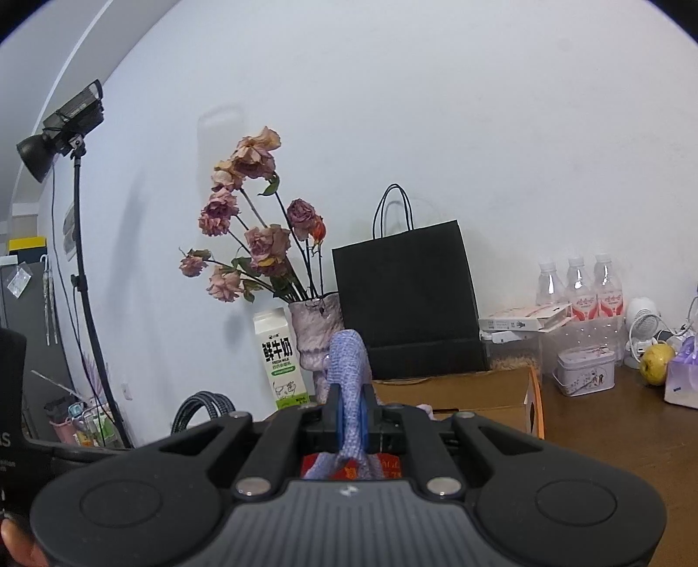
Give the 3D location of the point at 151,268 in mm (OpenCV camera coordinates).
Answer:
(-753, -172, 1060)

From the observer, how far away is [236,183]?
58.9 centimetres

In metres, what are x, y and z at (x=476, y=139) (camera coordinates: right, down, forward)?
(0.259, -0.359, 0.562)

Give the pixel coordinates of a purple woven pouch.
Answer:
(347,362)

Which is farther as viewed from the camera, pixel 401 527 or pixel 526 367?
pixel 526 367

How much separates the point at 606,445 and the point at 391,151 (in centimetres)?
67.2

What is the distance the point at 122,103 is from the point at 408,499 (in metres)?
1.884

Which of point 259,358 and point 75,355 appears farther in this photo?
point 75,355

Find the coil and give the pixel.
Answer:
(200, 402)

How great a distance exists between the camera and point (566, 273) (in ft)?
1.754

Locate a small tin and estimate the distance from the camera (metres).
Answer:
(585, 371), 0.434 metres

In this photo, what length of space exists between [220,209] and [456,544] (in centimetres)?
60.1

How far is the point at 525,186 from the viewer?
54.1 cm

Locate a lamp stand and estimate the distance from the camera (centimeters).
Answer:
(78, 247), 63.7 centimeters

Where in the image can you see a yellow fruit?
(657, 358)

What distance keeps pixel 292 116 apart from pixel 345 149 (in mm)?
196

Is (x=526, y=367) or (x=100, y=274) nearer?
(x=526, y=367)

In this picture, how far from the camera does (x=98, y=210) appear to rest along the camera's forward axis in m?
1.218

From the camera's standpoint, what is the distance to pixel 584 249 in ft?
1.680

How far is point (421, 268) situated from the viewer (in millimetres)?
552

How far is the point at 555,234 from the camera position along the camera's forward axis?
1.754 ft

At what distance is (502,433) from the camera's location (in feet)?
0.244
